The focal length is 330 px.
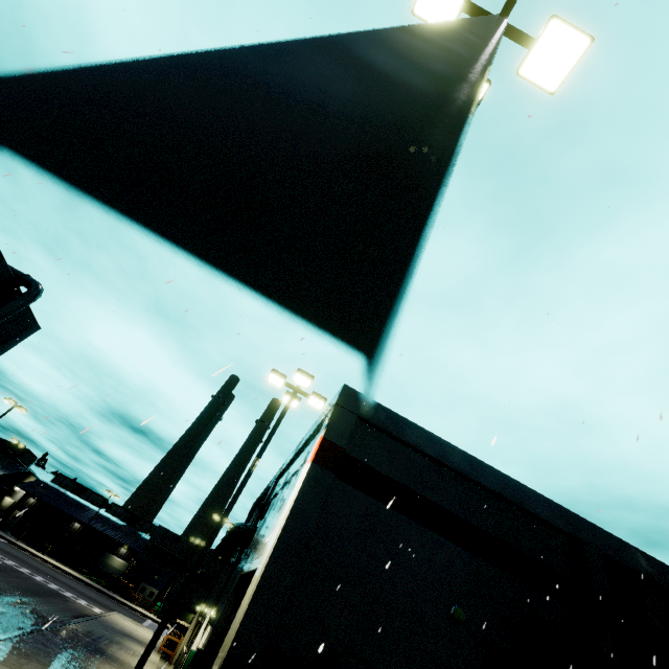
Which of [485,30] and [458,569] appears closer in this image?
[485,30]

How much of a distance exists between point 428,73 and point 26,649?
18299mm

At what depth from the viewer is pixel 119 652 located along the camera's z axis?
17.1 m

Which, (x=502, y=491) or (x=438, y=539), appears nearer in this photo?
(x=438, y=539)

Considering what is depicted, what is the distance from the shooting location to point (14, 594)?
18812 millimetres

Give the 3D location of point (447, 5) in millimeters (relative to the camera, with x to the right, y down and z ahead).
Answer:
(1609, -4665, 4746)

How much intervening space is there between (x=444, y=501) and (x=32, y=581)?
32681 millimetres

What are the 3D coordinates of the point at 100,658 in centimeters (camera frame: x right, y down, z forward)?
(-1015, 1406, 1454)

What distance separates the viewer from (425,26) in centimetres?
68

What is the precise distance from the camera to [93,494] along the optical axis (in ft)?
218

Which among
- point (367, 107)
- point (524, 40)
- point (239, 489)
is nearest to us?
point (367, 107)

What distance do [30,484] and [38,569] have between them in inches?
1380

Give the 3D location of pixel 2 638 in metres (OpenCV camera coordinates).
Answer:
(-10.75, 9.84, 10.84)

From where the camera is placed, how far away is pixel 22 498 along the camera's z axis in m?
60.2

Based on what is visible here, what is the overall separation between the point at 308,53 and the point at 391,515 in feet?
42.4

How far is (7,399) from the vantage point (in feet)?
112

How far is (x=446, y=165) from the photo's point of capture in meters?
0.23

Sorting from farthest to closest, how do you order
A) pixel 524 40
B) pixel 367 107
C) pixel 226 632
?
pixel 226 632, pixel 524 40, pixel 367 107

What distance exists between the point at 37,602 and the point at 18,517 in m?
56.6

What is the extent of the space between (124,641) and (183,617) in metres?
35.3

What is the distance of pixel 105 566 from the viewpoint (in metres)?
58.9

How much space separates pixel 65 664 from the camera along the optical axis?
1163cm
